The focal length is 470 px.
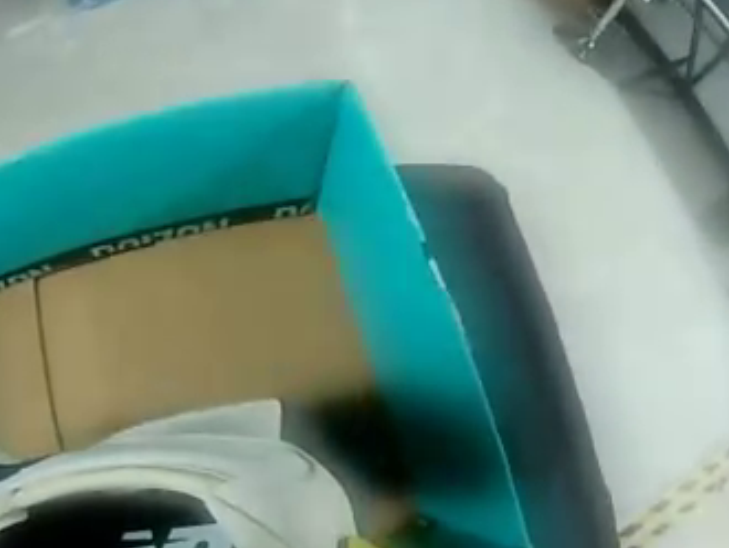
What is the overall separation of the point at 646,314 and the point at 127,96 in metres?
1.912

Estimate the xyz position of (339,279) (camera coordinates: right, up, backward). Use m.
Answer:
(-0.021, -0.004, -0.378)

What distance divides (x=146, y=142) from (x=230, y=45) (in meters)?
1.522

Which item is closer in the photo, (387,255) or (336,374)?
(387,255)

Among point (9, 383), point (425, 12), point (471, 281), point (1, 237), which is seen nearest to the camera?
point (1, 237)

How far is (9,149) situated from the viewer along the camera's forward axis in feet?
3.913

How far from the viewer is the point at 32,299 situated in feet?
1.040

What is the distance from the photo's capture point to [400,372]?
0.988 feet

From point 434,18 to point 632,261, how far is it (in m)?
1.266

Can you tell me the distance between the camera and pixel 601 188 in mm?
1616

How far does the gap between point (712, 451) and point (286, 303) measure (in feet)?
5.830

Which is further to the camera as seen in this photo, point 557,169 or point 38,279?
point 557,169

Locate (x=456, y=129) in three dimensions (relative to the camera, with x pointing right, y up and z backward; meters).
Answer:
(0.316, 0.506, -1.541)

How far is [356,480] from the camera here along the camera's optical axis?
0.321m

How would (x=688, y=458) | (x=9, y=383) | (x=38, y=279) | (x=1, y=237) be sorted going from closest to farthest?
(x=1, y=237) → (x=9, y=383) → (x=38, y=279) → (x=688, y=458)

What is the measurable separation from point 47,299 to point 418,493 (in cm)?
33.6

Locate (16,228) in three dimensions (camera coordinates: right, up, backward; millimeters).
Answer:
(-236, 44, -257)

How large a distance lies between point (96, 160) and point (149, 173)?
0.039 m

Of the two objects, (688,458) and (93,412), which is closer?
(93,412)

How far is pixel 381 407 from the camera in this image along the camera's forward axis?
0.346 metres

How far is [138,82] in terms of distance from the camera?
4.512ft

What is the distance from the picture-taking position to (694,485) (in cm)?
123.3

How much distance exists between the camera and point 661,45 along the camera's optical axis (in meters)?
2.173
